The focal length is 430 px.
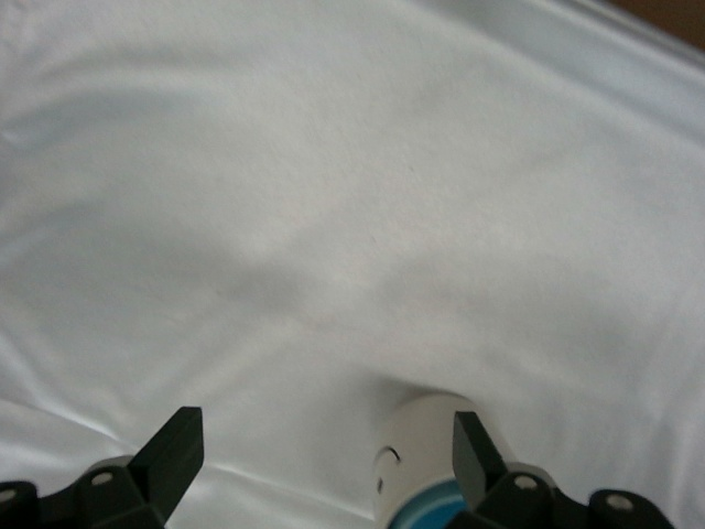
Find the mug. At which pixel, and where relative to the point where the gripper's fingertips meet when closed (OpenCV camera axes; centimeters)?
[418, 452], offset (4.3, 3.5, 6.1)

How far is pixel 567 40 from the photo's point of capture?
237mm

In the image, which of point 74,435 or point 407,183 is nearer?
point 407,183

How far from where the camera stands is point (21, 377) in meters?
0.27

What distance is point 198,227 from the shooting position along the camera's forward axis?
10.07 inches

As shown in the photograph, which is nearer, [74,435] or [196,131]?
[196,131]

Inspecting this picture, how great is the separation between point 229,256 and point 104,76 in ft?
0.40

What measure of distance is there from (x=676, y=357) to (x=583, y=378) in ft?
0.20

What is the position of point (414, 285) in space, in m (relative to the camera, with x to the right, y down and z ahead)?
(0.036, 0.010, 0.265)

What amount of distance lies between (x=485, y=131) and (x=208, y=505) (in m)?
0.30

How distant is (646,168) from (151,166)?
0.958 ft

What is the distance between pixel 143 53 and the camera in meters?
0.24

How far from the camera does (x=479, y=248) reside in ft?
0.86

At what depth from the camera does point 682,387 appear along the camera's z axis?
0.922 feet

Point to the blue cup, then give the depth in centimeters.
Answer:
(442, 513), 18.9 centimeters

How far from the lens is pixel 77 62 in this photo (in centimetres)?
23.6

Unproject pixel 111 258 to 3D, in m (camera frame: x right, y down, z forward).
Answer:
(-0.149, -0.007, 0.258)

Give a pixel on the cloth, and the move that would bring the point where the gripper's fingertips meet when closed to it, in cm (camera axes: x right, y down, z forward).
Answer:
[331,165], offset (-0.4, -12.3, 8.6)

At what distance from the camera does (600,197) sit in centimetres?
25.5
